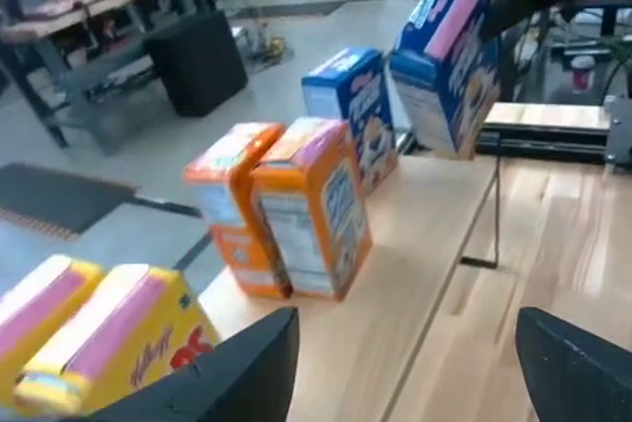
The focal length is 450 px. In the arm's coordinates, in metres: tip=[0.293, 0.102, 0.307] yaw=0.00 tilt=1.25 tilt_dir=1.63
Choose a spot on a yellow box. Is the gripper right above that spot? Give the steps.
Yellow box: pixel (140, 331)
Where the gripper would land: below the image
Offset right in the image: about -0.128 m
Offset up in the image: about 0.063 m
Image right, in the arm's axes = (cos(yaw), sin(yaw)) = (cos(0.00), sin(0.00)) = (1.000, 0.000)
Image up, in the arm's axes = (-sin(yaw), cos(yaw)) = (0.000, 1.000)
Move = offset right * image right + offset up * image up = -0.128 * (1.000, 0.000) + 0.063 * (0.000, 1.000) = (-0.128, 0.063) m
Goal = tip + move = (0.293, 0.102) + (-0.128, 0.063) = (0.165, 0.165) m
Length of the move = sqrt((-0.128)^2 + 0.063^2) = 0.143 m
Lined up (within 0.02 m)? 0.143 >= 0.02, so no
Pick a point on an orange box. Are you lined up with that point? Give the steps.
Orange box: pixel (306, 185)
Where the gripper would land: below the image
Offset right in the image: about -0.061 m
Offset up in the image: about 0.168 m
Image right, in the arm's axes = (cos(yaw), sin(yaw)) = (cos(0.00), sin(0.00)) = (1.000, 0.000)
Image up, in the arm's axes = (-sin(yaw), cos(yaw)) = (0.000, 1.000)
Move = offset right * image right + offset up * image up = -0.061 * (1.000, 0.000) + 0.168 * (0.000, 1.000) = (-0.061, 0.168) m
Goal = tip + move = (0.293, 0.102) + (-0.061, 0.168) = (0.232, 0.270) m
Length of the move = sqrt((-0.061)^2 + 0.168^2) = 0.179 m
Lined up (within 0.02 m)? 0.179 >= 0.02, so no
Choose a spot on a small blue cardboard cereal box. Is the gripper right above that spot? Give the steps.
Small blue cardboard cereal box: pixel (442, 65)
Where the gripper would land: below the image
Offset right in the image: about 0.032 m
Offset up in the image: about 0.211 m
Image right, in the arm's axes = (cos(yaw), sin(yaw)) = (cos(0.00), sin(0.00)) = (1.000, 0.000)
Image up, in the arm's axes = (-sin(yaw), cos(yaw)) = (0.000, 1.000)
Move = offset right * image right + offset up * image up = 0.032 * (1.000, 0.000) + 0.211 * (0.000, 1.000) = (0.032, 0.211) m
Goal = tip + move = (0.293, 0.102) + (0.032, 0.211) = (0.325, 0.313) m
Length of the move = sqrt(0.032^2 + 0.211^2) = 0.213 m
Lined up (within 0.02 m)? 0.213 >= 0.02, so no
